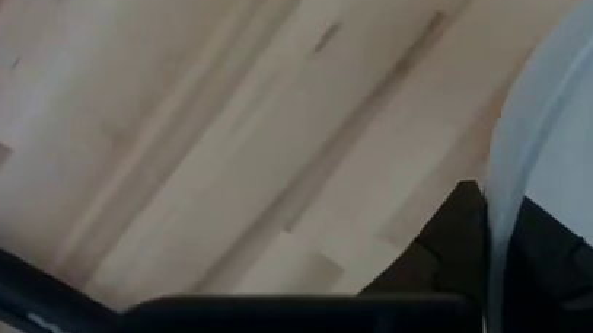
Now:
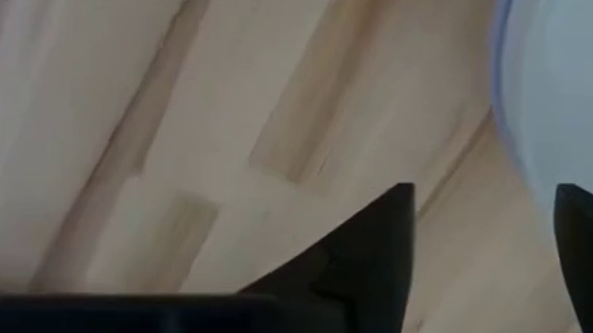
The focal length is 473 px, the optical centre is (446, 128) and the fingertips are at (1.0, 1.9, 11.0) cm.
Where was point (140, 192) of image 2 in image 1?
[288, 245]
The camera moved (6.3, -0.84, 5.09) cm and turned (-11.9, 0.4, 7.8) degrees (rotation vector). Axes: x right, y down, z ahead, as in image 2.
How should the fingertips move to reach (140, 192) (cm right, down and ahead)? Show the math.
Same point in image 1: (288, 245)
Lens distortion: small
Without the rotation = (288, 245) rotated by (11.9, -0.4, -7.8) degrees = (300, 165)
Shift in x = 300 - 140 = 160 px
Pixels from centre = 300 - 446 = -146 px
Depth = (focal length · move right - pixels from centre · move ahead) / shift = (473 · 6.3 - (-146) · 5.09) / 160 = (2979.9 - (-743.14)) / 160 = 3723.04 / 160 = 23.3 cm
Right of the camera ≈ -15.3 cm
Down from the camera ≈ 3.2 cm
Offset = (right, down, depth) - fingertips = (-15.3, 3.2, 23.3) - (1.0, 1.9, 11.0) = (-16.3, 1.3, 12.3) cm
Would the fingertips close on that exact spot? no
